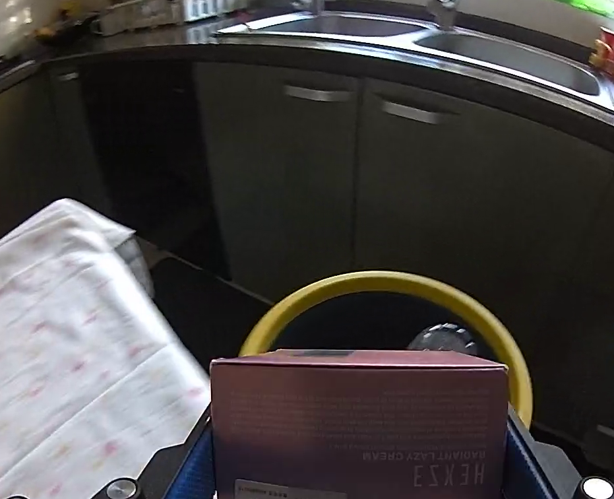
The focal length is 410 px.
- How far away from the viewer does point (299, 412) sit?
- 8.7 cm
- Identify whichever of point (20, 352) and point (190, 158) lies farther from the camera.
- point (190, 158)
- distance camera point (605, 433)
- 13.8 cm
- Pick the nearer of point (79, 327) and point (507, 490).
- point (507, 490)
